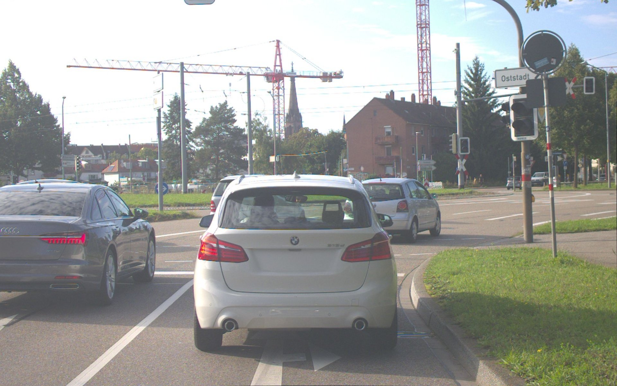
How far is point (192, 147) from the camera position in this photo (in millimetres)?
70493

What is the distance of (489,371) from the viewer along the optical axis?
8.00 meters

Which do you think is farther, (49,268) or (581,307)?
(49,268)

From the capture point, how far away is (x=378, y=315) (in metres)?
8.89

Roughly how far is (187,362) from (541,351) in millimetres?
2916

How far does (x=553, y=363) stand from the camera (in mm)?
7738

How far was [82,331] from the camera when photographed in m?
11.2

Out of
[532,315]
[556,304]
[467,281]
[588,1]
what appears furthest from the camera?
[467,281]

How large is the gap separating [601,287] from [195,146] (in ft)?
193

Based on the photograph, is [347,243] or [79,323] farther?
[79,323]

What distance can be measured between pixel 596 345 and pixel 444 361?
1.38m

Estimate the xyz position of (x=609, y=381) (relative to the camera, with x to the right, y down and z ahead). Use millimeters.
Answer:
(1952, 1232, 7097)

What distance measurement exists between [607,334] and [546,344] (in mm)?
698

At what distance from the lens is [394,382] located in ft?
27.7

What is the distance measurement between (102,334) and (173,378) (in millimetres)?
2499

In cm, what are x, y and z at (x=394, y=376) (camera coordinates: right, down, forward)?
(69, 146, 866)

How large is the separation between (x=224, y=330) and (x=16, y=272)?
3.93 meters

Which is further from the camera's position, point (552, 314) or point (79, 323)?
point (79, 323)

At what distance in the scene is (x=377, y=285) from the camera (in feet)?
29.5

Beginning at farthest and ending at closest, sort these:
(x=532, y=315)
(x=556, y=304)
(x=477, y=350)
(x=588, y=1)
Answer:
(x=556, y=304) → (x=532, y=315) → (x=588, y=1) → (x=477, y=350)

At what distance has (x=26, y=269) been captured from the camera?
1193 centimetres

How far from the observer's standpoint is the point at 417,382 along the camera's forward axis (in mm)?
8427

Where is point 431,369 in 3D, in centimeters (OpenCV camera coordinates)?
(100, 144, 886)
